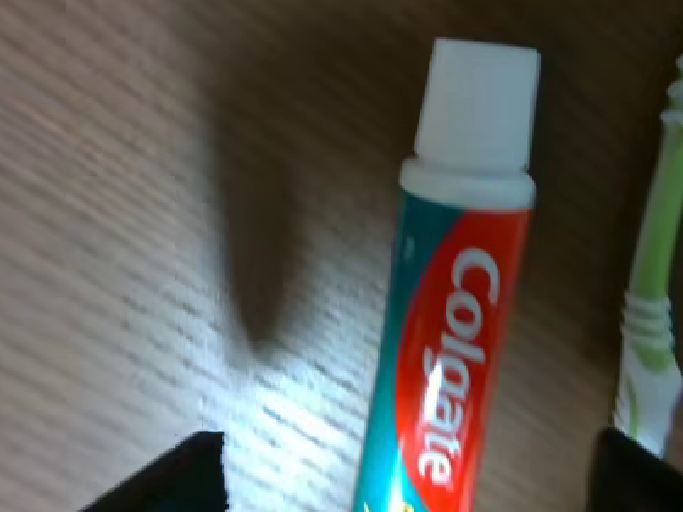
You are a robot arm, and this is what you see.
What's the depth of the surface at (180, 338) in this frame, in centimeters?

11.5cm.

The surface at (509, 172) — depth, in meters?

0.083m.

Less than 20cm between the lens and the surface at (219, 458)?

Yes.

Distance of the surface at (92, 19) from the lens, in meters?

0.097m.

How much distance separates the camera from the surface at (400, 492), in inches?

4.1in.

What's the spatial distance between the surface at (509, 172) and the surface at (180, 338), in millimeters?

73mm.

